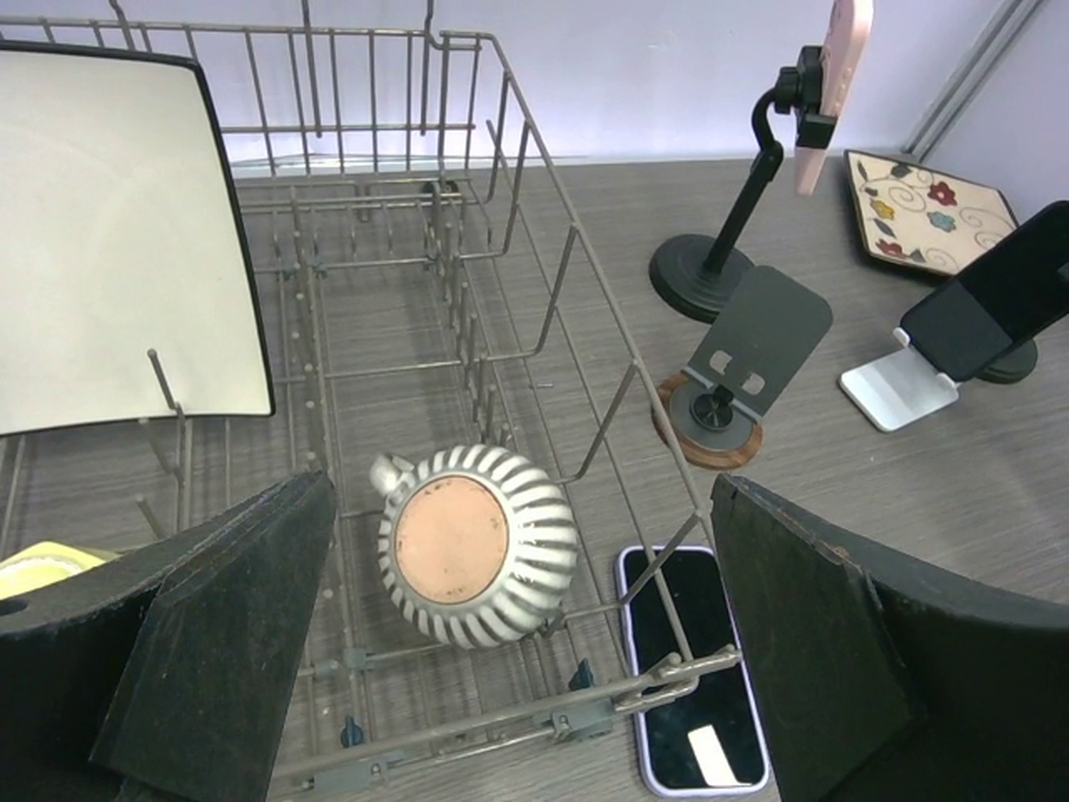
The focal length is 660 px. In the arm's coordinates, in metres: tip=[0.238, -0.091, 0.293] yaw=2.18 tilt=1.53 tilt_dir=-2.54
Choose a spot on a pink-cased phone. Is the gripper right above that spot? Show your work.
Pink-cased phone: at (837, 82)
Where the gripper would land: (443, 731)
Offset right in the picture ≈ 0.216 m
Offset up in the picture ≈ 0.349 m
Picture right, in the arm's axes = (cos(yaw), sin(yaw)) = (cos(2.18), sin(2.18)) = (-0.572, 0.820)
Picture up, in the arm's axes = (-sin(yaw), cos(yaw)) = (-0.820, -0.572)
Move = offset right * picture right + offset up * picture up = 0.216 * (-0.572, 0.820) + 0.349 * (-0.820, -0.572) = (-0.410, -0.023) m
New position = tip + move = (0.238, -0.091) + (-0.410, -0.023) = (-0.172, -0.114) m
Length of the move = sqrt((-0.410)^2 + (-0.023)^2) = 0.411 m
Lined up (within 0.02 m)? 0.411 >= 0.02, so no
